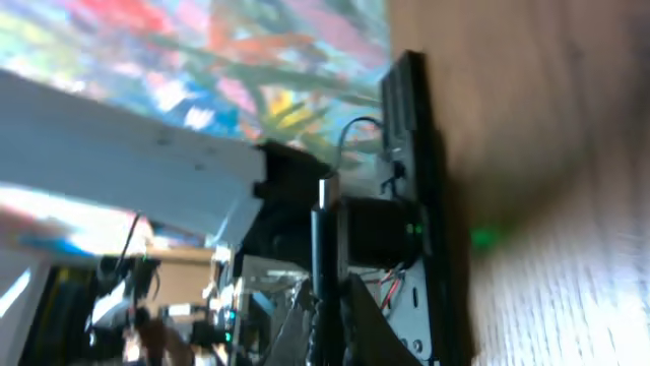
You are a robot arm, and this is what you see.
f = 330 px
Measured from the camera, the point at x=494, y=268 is 228 mm away.
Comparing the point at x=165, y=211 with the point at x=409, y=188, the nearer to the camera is the point at x=165, y=211.
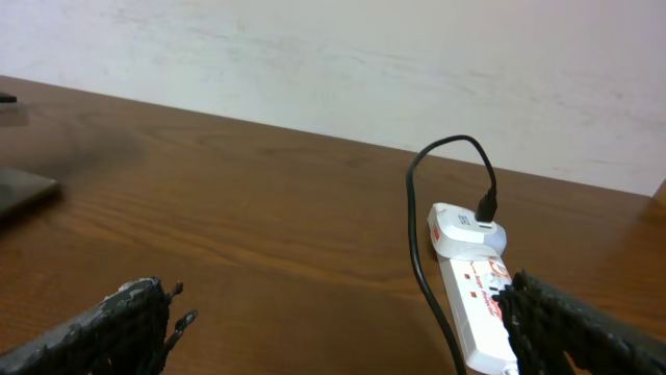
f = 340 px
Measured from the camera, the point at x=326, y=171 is 504 mm away.
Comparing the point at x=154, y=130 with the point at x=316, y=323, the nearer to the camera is the point at x=316, y=323.
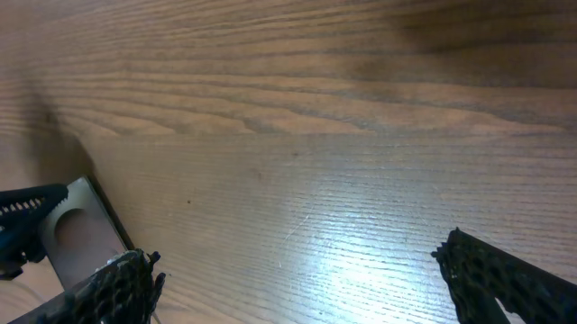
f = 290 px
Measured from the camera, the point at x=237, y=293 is 270 mm away.
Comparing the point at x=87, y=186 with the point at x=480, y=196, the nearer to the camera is the point at x=480, y=196.
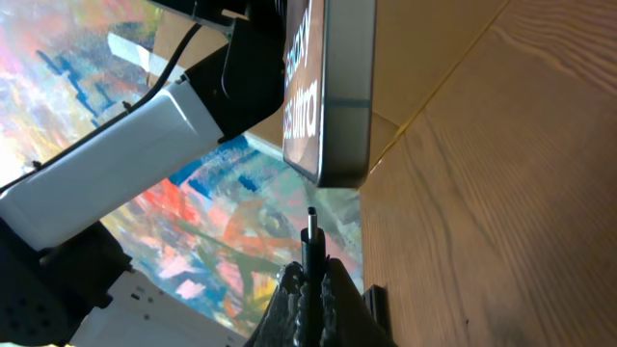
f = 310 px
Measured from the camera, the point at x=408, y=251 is 510 mm away.
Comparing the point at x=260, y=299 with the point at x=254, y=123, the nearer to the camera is the point at x=254, y=123.
